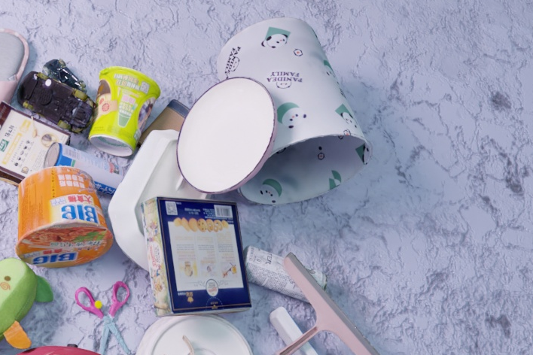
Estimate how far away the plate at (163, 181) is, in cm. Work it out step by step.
Edges: (173, 130), (145, 269)
True size ~ 23.3 cm
Size in the image = sqrt((173 - 145)**2 + (269 - 130)**2) = 142 px
Focal length ~ 690 px
Depth = focal length * true size / size in the image = 690 * 23.3 / 142 = 113.2 cm
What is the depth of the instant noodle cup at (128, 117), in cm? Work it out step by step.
Edges: (135, 70), (99, 150)
True size ~ 15.0 cm
Size in the image = sqrt((135 - 99)**2 + (150 - 70)**2) = 88 px
Depth = focal length * true size / size in the image = 690 * 15.0 / 88 = 117.6 cm
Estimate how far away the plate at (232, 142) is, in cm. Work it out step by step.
Edges: (227, 78), (227, 192)
True size ~ 17.9 cm
Size in the image = 192 - 78 = 114 px
Depth = focal length * true size / size in the image = 690 * 17.9 / 114 = 108.3 cm
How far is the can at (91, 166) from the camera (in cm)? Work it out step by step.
Edges: (47, 150), (120, 183)
True size ~ 13.0 cm
Size in the image = sqrt((120 - 47)**2 + (183 - 150)**2) = 80 px
Depth = focal length * true size / size in the image = 690 * 13.0 / 80 = 112.1 cm
